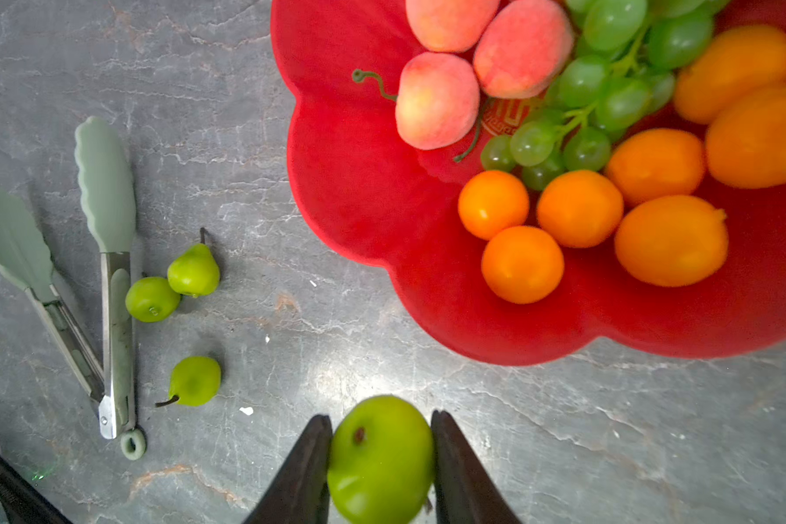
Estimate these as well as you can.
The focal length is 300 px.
Which way must you shift to be aligned with the small pear at (194,270): left or right?
=> left
As viewed from the wrist camera, by how much is the fruit bowl at (375,192) above or below the gripper's line?
=> up: 4.8 centimetres
Project the fingertip-to-small pear at (194,270) vector onto the approach axis: how long is it?
=> roughly 11.1 centimetres
